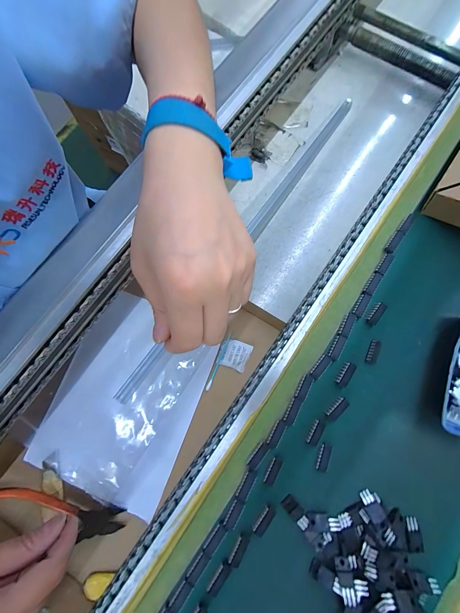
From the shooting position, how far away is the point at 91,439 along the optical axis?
11.70 inches

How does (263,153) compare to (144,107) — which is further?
(144,107)

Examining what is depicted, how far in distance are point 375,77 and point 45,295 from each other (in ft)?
1.84

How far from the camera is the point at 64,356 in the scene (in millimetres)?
249

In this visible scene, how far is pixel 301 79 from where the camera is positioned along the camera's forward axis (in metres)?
0.40

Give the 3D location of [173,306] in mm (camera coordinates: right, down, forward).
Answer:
(-31, 0, 140)

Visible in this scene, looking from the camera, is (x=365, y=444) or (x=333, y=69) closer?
(x=365, y=444)

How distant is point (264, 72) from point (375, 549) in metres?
0.43

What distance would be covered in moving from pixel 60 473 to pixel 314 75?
26.00 inches

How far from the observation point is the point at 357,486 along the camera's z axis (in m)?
0.18

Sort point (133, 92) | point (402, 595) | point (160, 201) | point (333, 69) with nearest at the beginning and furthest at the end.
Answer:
point (160, 201), point (402, 595), point (333, 69), point (133, 92)

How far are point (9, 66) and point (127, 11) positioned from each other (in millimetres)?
120

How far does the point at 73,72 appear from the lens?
0.17 meters

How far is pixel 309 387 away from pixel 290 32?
0.37 m

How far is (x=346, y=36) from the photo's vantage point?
386 mm

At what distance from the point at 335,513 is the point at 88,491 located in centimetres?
26.4

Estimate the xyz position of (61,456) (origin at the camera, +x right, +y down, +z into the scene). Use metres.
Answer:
(-0.196, 0.173, 0.291)

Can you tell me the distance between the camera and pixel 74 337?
246 millimetres

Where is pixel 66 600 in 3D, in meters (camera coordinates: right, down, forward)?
(-0.168, 0.301, 0.257)

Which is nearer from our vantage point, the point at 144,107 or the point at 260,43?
the point at 260,43

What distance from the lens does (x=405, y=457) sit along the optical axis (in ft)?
0.61

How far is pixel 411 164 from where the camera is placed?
9.38 inches

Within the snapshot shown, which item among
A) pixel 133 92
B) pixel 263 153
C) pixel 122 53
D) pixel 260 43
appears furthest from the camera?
pixel 133 92
